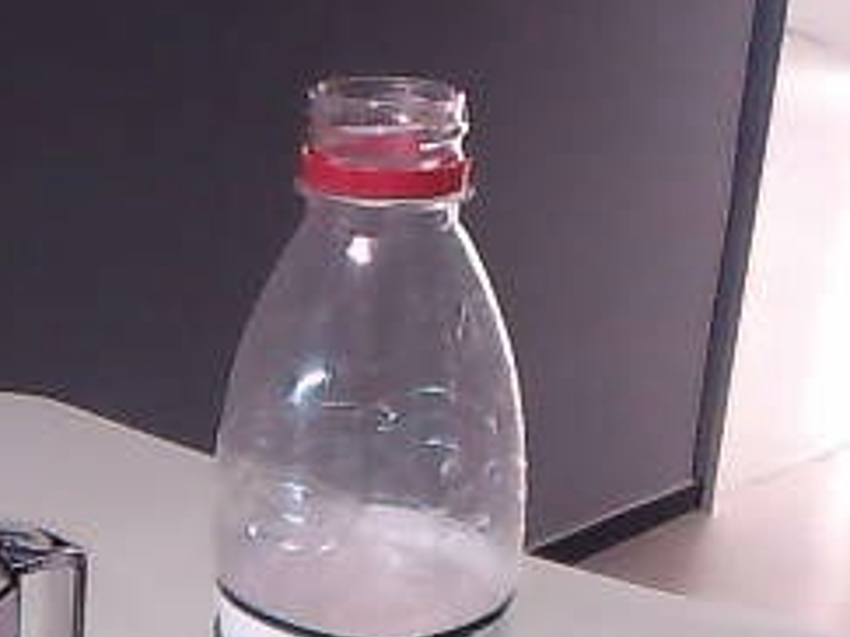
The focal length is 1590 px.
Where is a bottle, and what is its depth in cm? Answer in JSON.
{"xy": [372, 425], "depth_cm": 30.0}
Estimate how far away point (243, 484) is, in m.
0.32
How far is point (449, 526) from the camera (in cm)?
30.6
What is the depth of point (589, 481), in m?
2.49
